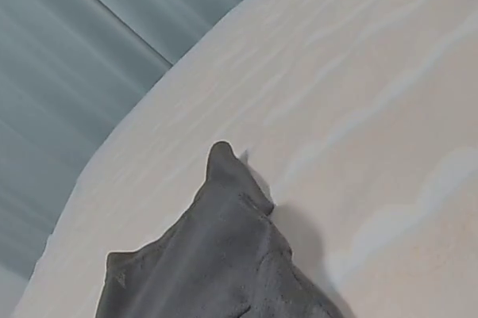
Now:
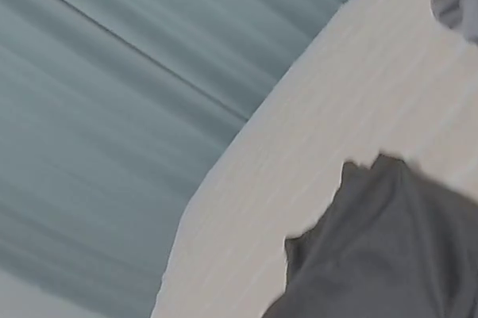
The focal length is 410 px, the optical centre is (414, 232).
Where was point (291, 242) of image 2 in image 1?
[118, 260]
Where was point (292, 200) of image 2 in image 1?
[160, 184]
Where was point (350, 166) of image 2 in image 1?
[222, 153]
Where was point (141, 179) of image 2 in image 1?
[52, 119]
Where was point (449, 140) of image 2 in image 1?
[383, 140]
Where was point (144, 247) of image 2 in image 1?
[50, 196]
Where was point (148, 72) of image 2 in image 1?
out of view
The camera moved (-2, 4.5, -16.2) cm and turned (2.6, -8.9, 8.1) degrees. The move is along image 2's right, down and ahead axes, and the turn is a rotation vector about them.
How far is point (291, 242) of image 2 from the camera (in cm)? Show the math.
In image 1: (118, 260)
Lens distortion: too large to triangulate
Depth by eye ~ 42.2 cm
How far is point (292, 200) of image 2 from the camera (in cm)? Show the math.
In image 1: (160, 184)
Lens distortion: too large to triangulate
Depth by eye ~ 54.1 cm
